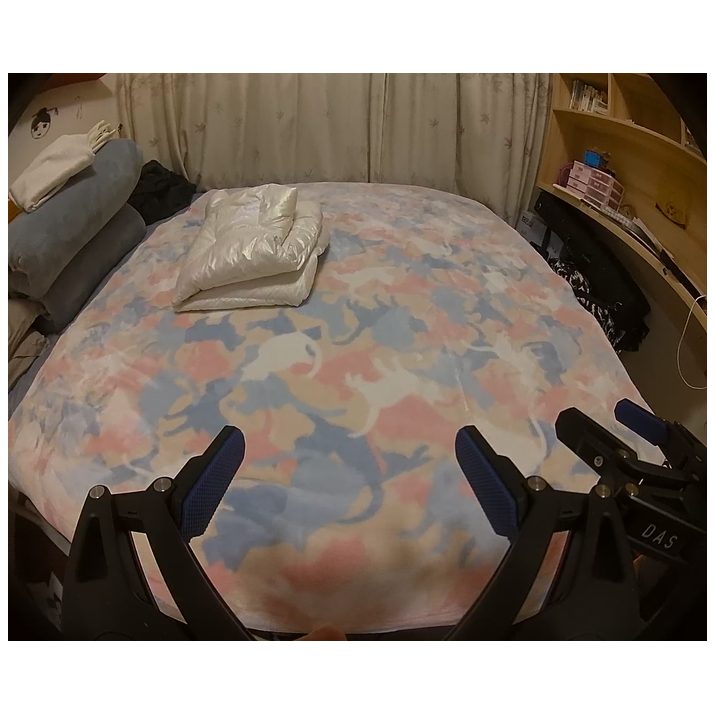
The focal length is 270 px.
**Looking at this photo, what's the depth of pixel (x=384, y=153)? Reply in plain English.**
Pixel (x=384, y=153) sits about 130.7 centimetres away.

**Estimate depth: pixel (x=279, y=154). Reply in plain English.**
Close to 128.5 centimetres.

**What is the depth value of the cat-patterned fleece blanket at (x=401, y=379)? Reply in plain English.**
About 47.1 centimetres from the camera.

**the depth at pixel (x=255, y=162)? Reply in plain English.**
About 130.5 centimetres from the camera.

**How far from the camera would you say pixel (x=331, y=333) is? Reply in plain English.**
The depth is 53.6 centimetres.

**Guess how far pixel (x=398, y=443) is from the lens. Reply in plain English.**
Roughly 38.9 centimetres.

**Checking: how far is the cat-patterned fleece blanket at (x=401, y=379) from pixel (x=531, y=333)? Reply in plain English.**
About 42.6 centimetres.

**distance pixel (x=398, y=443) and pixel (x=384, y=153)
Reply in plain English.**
Straight line: 162.2 centimetres.

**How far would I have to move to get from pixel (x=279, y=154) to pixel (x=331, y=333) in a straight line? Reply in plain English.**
About 144.7 centimetres apart.

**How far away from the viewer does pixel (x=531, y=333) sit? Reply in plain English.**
About 61.1 centimetres.

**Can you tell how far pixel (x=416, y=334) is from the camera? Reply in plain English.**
The depth is 55.3 centimetres.

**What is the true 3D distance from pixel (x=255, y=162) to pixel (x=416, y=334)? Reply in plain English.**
Looks like 155.8 centimetres.

